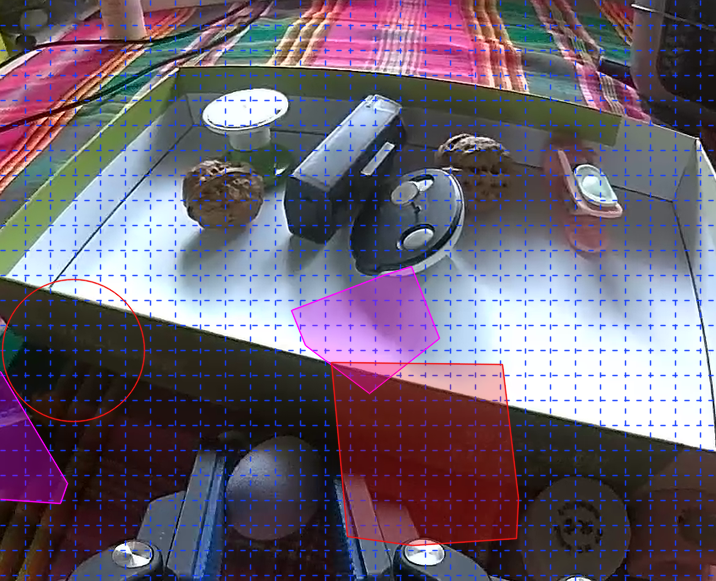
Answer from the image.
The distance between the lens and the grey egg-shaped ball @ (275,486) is 103 millimetres.
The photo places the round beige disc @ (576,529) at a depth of 101 millimetres.
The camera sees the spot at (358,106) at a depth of 197 millimetres.
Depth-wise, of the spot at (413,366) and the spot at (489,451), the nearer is the spot at (489,451).
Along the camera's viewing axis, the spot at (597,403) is 140 millimetres out.
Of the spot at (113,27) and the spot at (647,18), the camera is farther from the spot at (113,27).
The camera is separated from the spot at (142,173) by 215 millimetres.
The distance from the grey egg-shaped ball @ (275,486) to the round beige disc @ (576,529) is 68 millimetres.
